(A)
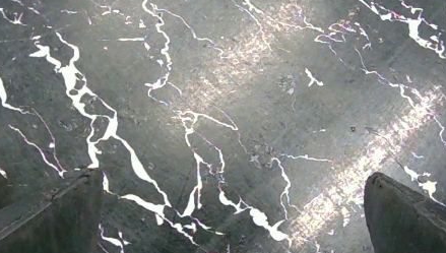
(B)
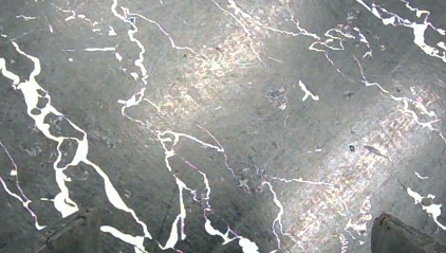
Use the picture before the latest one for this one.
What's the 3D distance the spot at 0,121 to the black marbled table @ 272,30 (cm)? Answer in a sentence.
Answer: The 3D distance between the spot at 0,121 and the black marbled table @ 272,30 comes to 19.5 cm.
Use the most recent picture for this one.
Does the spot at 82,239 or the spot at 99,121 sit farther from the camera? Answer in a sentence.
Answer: As for the spot at 82,239 and the spot at 99,121, the farther away is the spot at 99,121.
